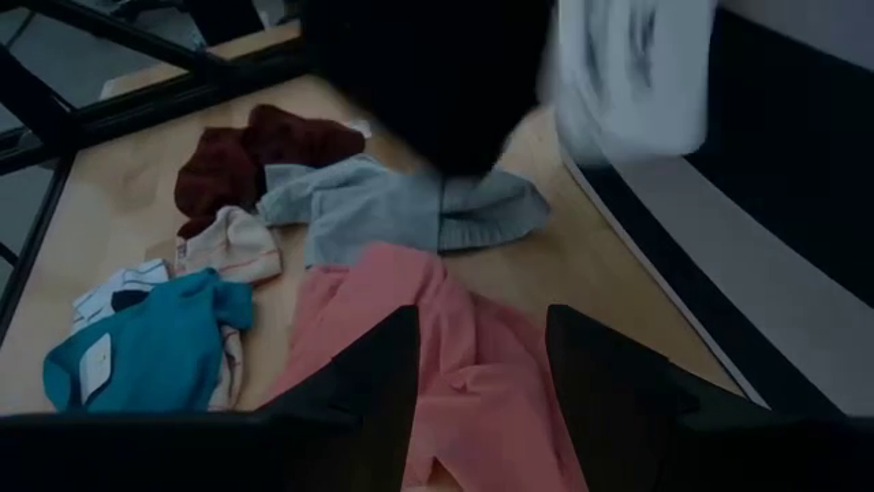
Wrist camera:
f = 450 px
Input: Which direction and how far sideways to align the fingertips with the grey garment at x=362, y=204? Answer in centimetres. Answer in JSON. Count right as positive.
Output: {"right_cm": -7.4}
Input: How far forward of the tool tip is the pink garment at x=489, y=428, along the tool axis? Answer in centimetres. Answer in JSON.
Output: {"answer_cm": 9.3}
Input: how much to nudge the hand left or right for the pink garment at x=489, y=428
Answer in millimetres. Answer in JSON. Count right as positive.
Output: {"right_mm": 15}
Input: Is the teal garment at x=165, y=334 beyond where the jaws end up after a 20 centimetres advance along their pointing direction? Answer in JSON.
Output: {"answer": false}
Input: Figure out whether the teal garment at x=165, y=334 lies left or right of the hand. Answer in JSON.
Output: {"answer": "left"}
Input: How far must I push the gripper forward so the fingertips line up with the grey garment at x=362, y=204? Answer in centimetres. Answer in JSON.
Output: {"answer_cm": 24.9}
